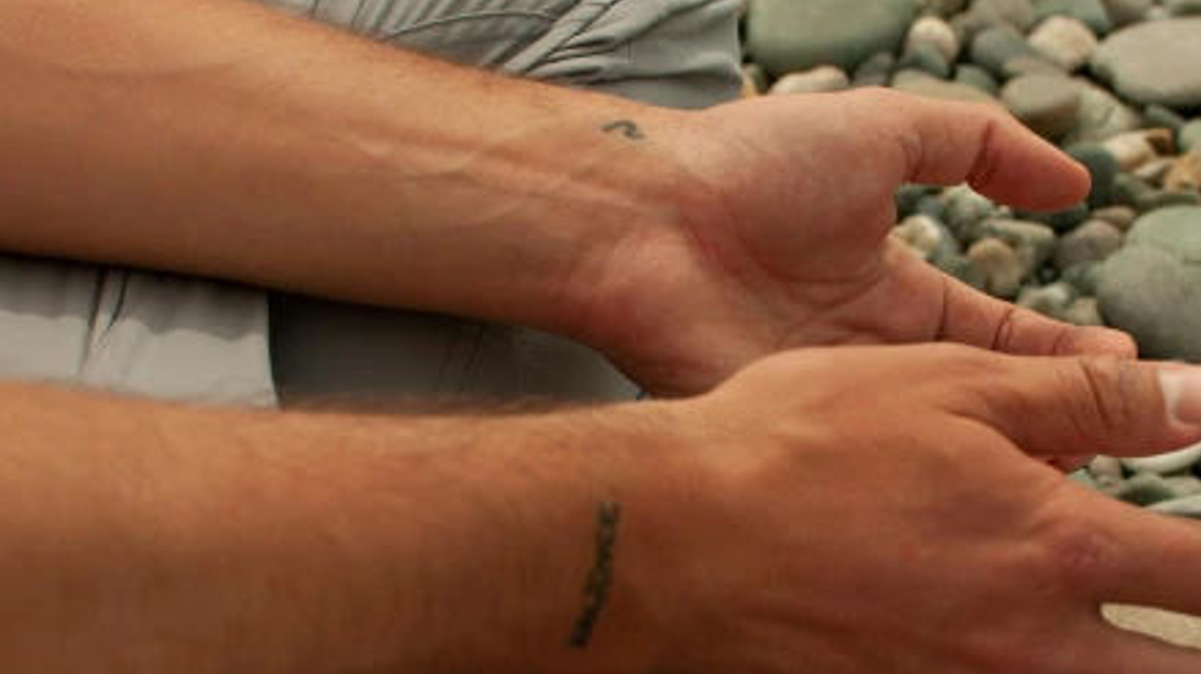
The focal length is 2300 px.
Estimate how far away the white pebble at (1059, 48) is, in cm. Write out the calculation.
Edges: (1038, 24), (1090, 60)
True span ≈ 7.2 cm
Span in pixels = √((1090 - 1038)² + (60 - 24)²) = 63 px
Distance from the camera = focal length · true span / span in pixels = 2300 · 7.2 / 63 = 262.9 cm
